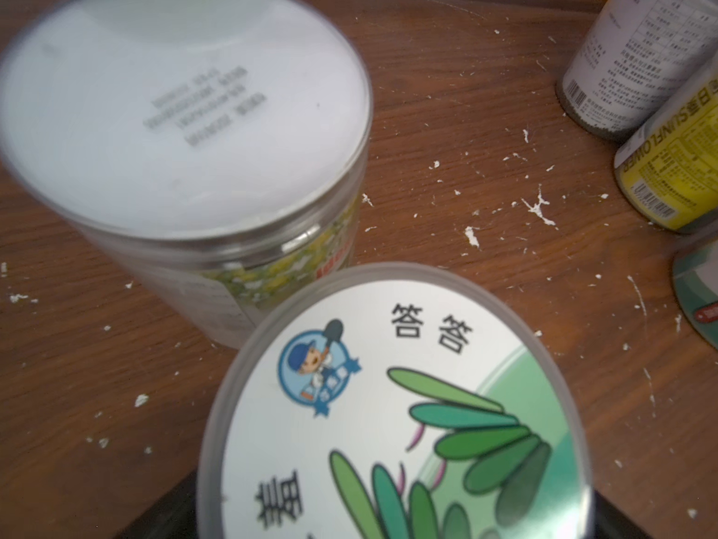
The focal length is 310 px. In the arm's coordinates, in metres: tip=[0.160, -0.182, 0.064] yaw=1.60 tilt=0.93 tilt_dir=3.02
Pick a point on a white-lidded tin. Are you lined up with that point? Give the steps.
White-lidded tin: at (180, 105)
Spot straight below the gripper: (379, 460)
Gap right in the picture ~ -0.053 m
Gap up in the picture ~ 0.065 m
Picture right, in the arm's axes = (cos(yaw), sin(yaw)) = (cos(1.60), sin(1.60)) = (-0.029, 1.000)
Picture up, in the arm's axes = (-sin(yaw), cos(yaw)) = (-1.000, -0.029)
Move = gap right * picture right + gap up * picture up = -0.053 * (-0.029, 1.000) + 0.065 * (-1.000, -0.029) = (-0.063, -0.055) m
Target = tip + move = (0.160, -0.182) + (-0.063, -0.055) = (0.097, -0.237) m
Length of the move = sqrt((-0.063)**2 + (-0.055)**2) = 0.084 m
Lined up (within 0.02 m)? 0.084 >= 0.02, so no
